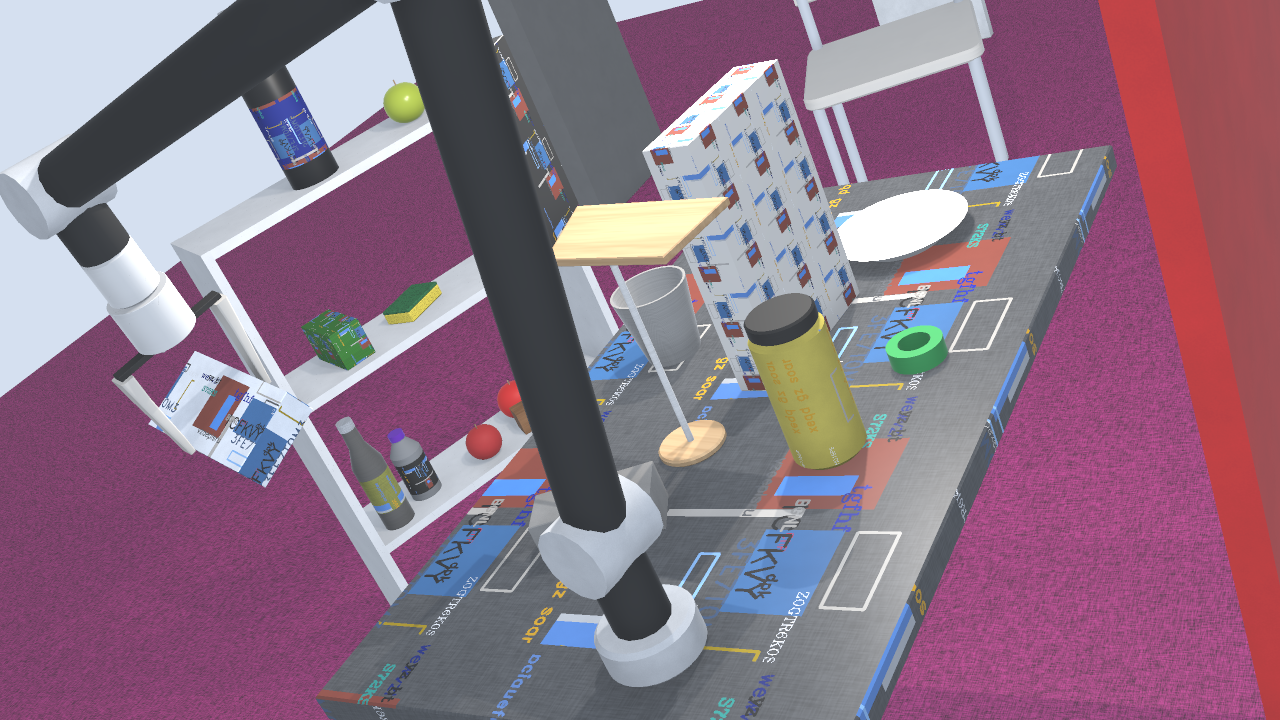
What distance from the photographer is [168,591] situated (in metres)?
3.37

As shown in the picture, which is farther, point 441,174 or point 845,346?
point 441,174

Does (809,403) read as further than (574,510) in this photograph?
Yes

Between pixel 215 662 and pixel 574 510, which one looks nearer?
pixel 574 510

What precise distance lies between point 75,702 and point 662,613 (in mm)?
2517

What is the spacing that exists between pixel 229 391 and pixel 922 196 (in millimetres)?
791

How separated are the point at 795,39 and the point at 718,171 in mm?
4281

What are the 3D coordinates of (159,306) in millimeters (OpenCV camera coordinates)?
(-432, -48, 1204)

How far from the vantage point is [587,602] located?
1.15m

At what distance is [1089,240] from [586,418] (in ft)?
8.08

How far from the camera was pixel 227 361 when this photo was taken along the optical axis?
466.6cm

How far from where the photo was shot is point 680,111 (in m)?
5.11

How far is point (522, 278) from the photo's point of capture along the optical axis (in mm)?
841

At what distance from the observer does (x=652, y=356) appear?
1.25m

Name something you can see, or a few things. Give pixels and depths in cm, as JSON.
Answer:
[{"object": "plate", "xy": [902, 225], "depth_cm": 152.4}]

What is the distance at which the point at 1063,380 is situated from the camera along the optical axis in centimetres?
267.6

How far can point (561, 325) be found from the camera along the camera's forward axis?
873mm

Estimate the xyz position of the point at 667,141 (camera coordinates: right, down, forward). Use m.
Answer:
(0.025, -0.200, 1.229)
